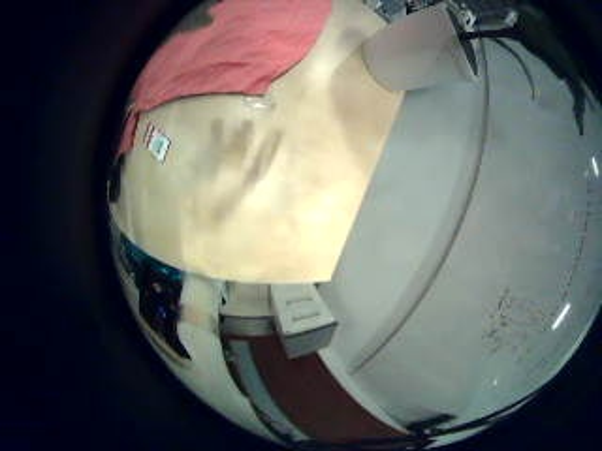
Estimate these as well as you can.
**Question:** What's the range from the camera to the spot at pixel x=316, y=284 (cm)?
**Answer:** approximately 120.7 centimeters

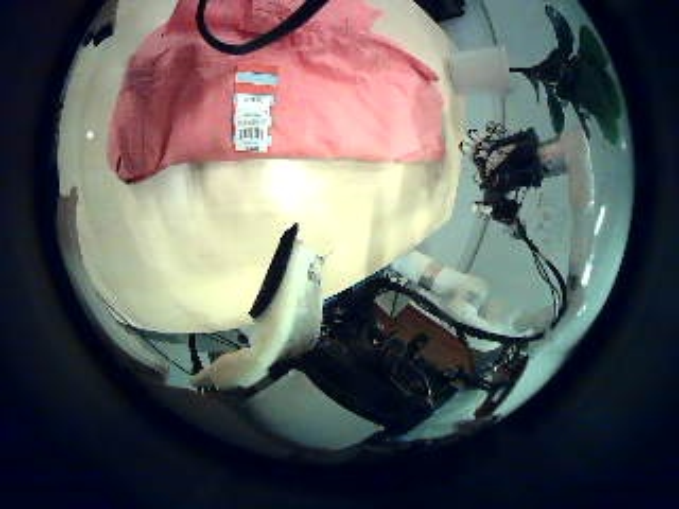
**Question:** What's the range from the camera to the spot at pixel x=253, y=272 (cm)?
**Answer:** approximately 19.8 centimeters

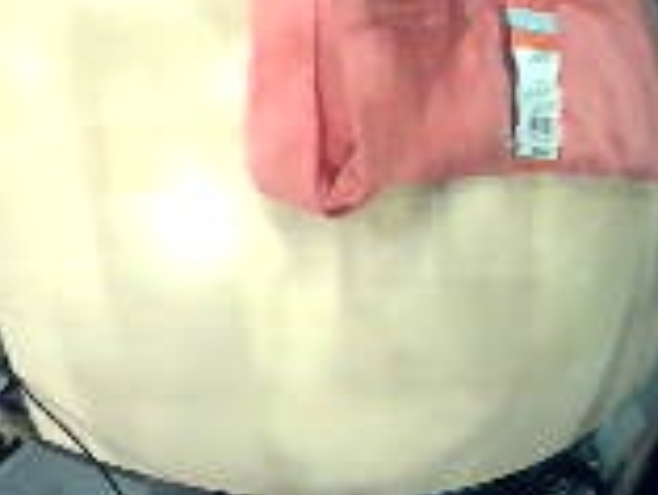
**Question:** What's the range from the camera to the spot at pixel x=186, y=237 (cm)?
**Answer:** approximately 19.9 centimeters

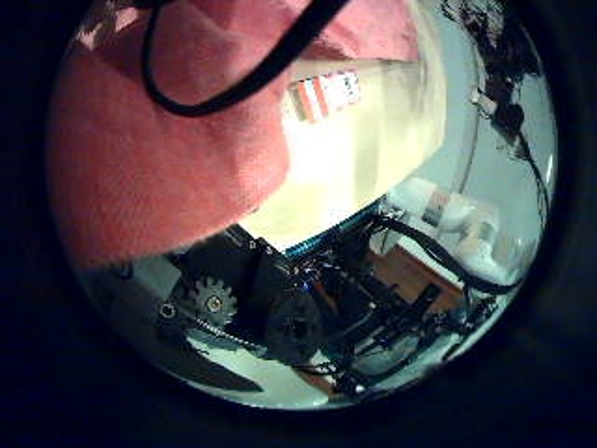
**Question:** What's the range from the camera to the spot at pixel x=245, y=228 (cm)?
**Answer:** approximately 14.5 centimeters

